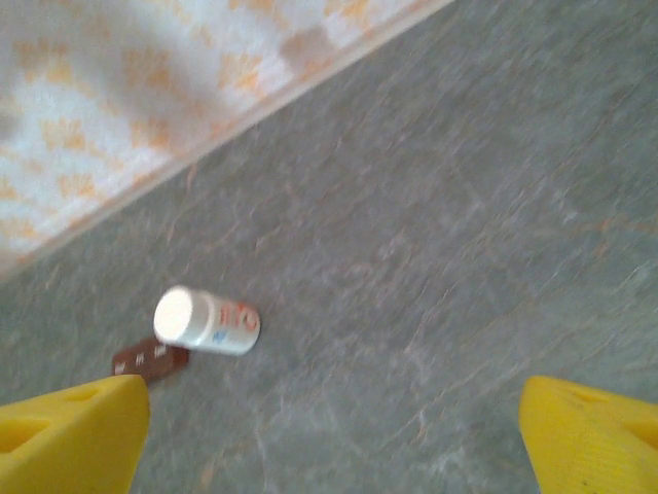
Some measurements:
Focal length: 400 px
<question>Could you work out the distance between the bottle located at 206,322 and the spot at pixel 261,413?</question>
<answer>9.3 centimetres</answer>
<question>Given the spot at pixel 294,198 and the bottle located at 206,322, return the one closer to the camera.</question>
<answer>the bottle located at 206,322</answer>
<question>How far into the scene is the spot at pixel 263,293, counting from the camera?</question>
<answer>37.3 centimetres</answer>
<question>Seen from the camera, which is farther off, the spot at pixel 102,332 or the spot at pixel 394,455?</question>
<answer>the spot at pixel 102,332</answer>
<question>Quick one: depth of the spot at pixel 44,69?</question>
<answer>40.1 centimetres</answer>
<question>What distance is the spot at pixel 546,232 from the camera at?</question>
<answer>27.3 centimetres</answer>
